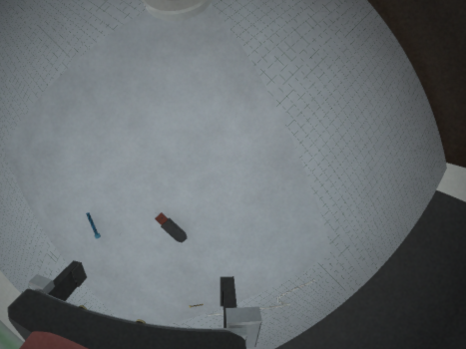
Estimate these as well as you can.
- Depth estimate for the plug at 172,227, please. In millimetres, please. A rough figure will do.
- About 242 mm from the camera.
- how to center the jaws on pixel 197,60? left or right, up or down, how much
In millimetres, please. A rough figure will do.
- Move the gripper 28 mm to the right and 188 mm up.
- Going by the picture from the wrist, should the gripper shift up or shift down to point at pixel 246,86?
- Move the hand up.
